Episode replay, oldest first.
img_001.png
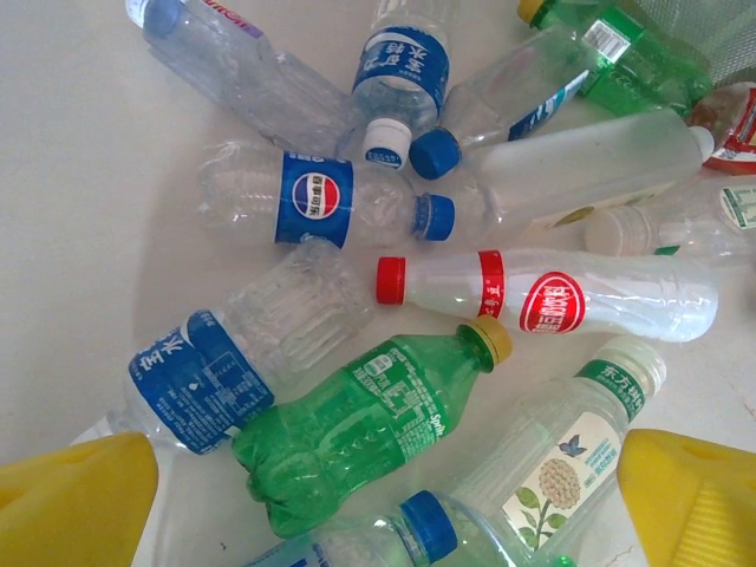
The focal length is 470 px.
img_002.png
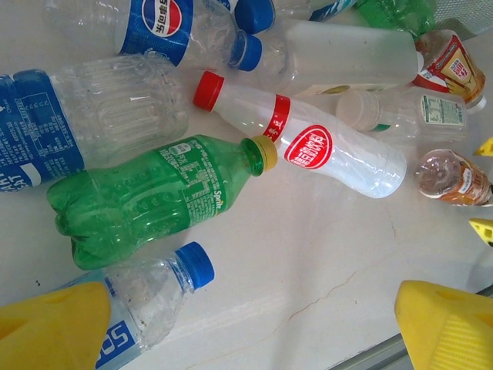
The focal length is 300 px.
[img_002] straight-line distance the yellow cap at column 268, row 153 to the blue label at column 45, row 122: 14.8 cm
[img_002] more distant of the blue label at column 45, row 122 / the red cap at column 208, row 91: the red cap
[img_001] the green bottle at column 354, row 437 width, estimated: 5.7 cm
